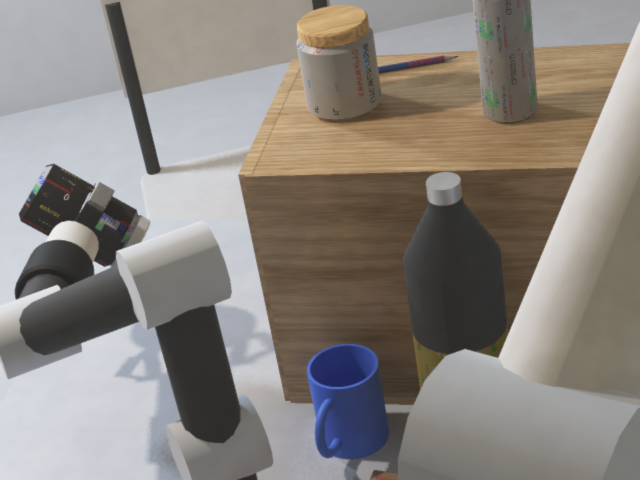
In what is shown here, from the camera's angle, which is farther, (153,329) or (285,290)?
(153,329)

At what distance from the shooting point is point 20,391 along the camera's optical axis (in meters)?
1.519

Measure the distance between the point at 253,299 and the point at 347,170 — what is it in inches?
15.11

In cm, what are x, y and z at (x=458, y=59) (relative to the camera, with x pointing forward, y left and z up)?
(142.5, -14.7, 19.1)

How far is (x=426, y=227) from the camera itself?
1.175 m

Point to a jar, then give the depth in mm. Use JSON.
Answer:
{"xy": [67, 203], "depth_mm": 1438}

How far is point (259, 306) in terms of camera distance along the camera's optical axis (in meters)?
1.591

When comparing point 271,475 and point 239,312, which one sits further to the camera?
point 239,312

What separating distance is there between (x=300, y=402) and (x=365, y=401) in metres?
0.136

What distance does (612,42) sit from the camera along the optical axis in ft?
12.715

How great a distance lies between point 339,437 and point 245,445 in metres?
0.223

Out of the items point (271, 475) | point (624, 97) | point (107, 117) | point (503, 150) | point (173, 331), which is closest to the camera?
point (624, 97)

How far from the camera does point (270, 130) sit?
53.19 inches

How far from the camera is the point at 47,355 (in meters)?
1.225

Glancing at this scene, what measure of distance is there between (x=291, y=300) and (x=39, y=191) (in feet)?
0.993

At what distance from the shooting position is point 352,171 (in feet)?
4.130

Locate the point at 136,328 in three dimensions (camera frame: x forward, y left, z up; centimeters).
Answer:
(159.0, 21.7, -10.5)

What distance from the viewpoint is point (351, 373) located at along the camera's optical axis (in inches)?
53.94
